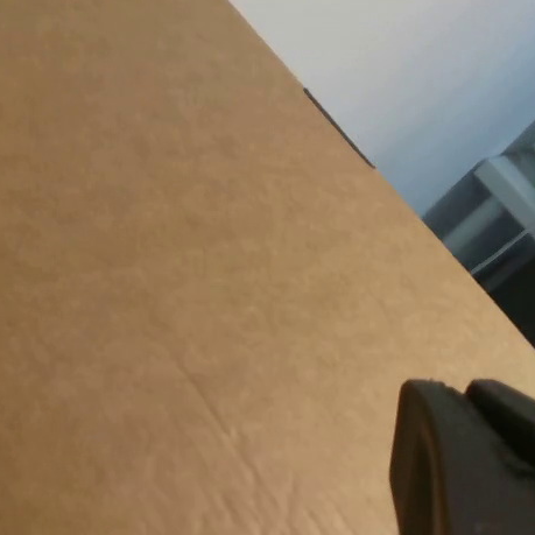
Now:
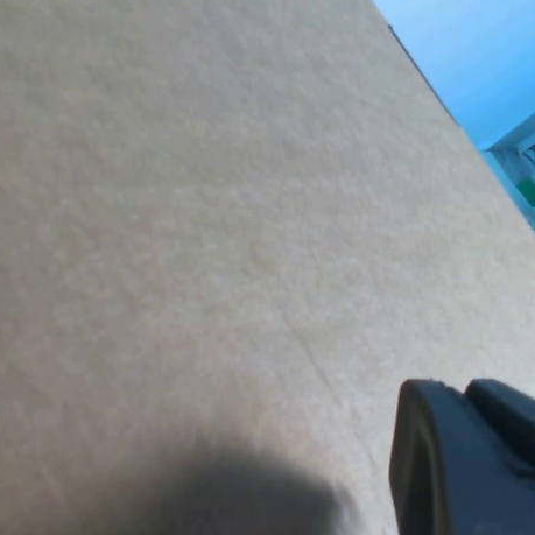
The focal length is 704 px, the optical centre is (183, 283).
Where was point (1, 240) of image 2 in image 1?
out of view
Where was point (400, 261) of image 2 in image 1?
[297, 303]
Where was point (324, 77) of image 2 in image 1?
[231, 153]
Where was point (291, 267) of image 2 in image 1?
[189, 323]
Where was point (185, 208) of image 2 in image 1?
[93, 290]
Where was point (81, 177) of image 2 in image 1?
[1, 281]
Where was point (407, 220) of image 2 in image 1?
[308, 266]
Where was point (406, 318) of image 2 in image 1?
[299, 351]
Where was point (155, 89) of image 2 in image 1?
[68, 197]
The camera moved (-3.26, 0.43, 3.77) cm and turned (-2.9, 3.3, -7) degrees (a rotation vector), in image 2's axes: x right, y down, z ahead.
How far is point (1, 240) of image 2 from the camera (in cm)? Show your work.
In image 1: out of view, so can't triangulate
Estimated depth ≈ 10.6 cm
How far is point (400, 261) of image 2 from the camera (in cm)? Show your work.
In image 1: (297, 303)
Lens distortion: small
With the camera's turn undone = (297, 303) rotated by (2.9, -3.3, 7) degrees = (255, 279)
Disparity in x = 255 − 400 = -145 px
Pixels from centre = 255 − 183 = 72 px
Depth = (focal length × move right − pixels from centre × move ahead) / disparity = (704 × (-3.26) − 72 × 3.77) / (-145) = (-2295.04 − 271.44) / (-145) = -2566.48 / (-145) = 17.7 cm
